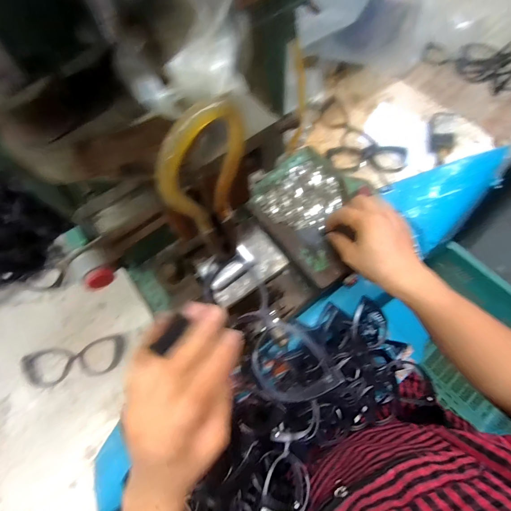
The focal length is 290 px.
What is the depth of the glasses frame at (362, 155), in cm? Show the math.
Edge pixels: (325, 156), (406, 158)
Physical size ≈ 16.5 cm
Size in pixels = sqrt((406 - 325)^2 + (158 - 156)^2) = 81 px
Distance from the camera = focal length * physical size / size in pixels = 290 * 16.5 / 81 = 59.1 cm
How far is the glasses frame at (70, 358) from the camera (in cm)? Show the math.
Edge pixels: (23, 374), (125, 349)
Physical size ≈ 16.1 cm
Size in pixels = sqrt((125 - 23)^2 + (374 - 349)^2) = 105 px
Distance from the camera = focal length * physical size / size in pixels = 290 * 16.1 / 105 = 44.5 cm
